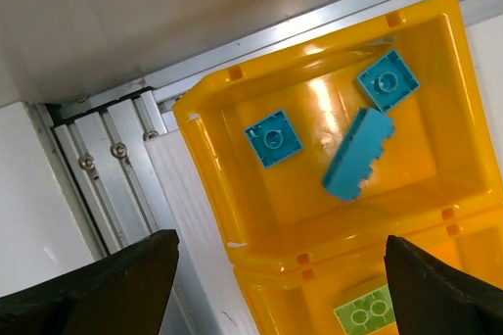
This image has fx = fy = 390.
**Question:** The small teal studded plastic brick near 387,80 would end up on which side, right or left, if the picture were turned through 360°?
**Answer:** right

**Question:** Would turning the camera right swing it away from or toward the yellow plastic tray near 436,175?
**Answer:** toward

**Question:** Is the strip of image to the left of the yellow plastic tray near 436,175 narrower than the strip to its right?
**Answer:** no

